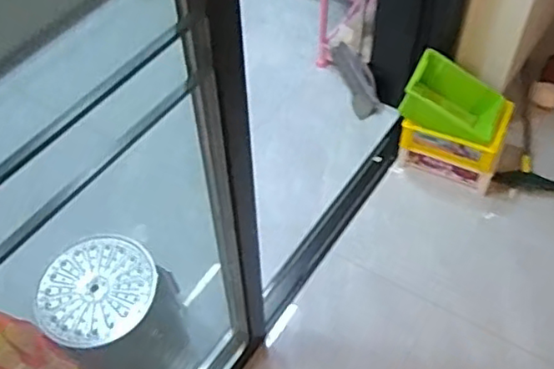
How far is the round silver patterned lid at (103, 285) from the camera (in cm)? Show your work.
Edge pixels: (36, 291), (156, 290)
Physical size ≈ 26.1 cm
Size in the image = √((156 - 36)² + (291 - 290)²) = 120 px
Focal length ≈ 620 px
Distance = focal length × physical size / size in the image = 620 × 26.1 / 120 = 134.8 cm
